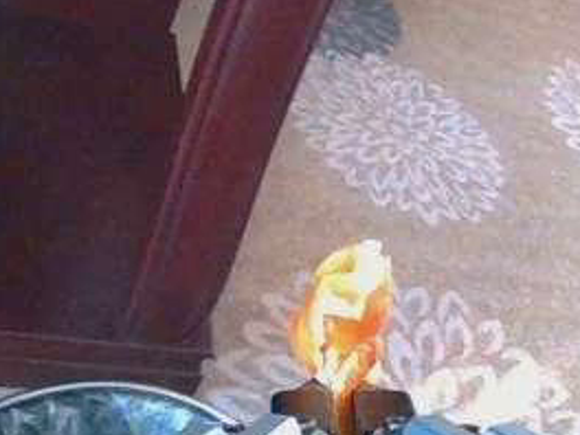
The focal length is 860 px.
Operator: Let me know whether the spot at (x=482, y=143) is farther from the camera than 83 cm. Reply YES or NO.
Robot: YES.
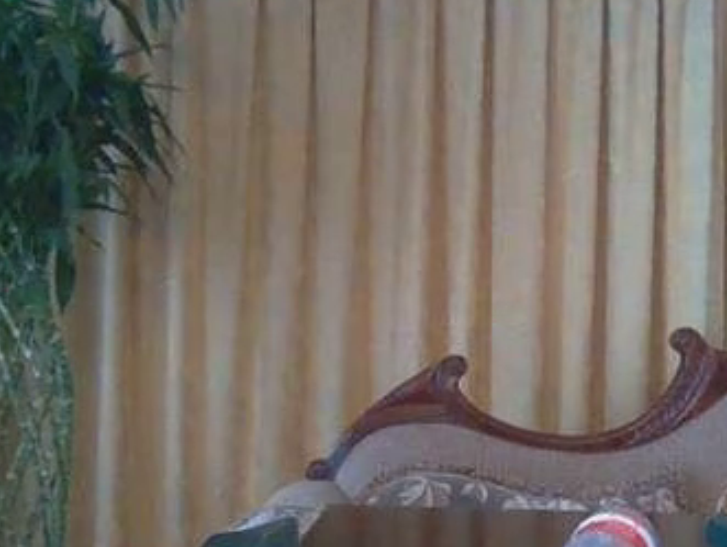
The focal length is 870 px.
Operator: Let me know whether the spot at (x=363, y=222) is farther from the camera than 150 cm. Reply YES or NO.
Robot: YES.
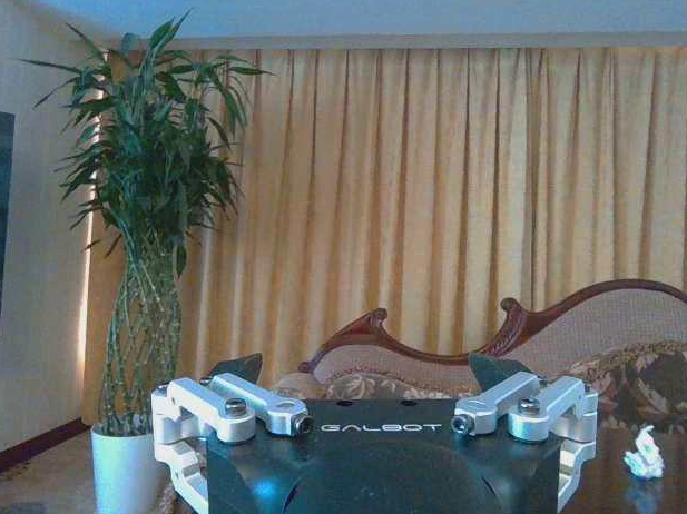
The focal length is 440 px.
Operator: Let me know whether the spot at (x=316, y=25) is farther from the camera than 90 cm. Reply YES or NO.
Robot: YES.
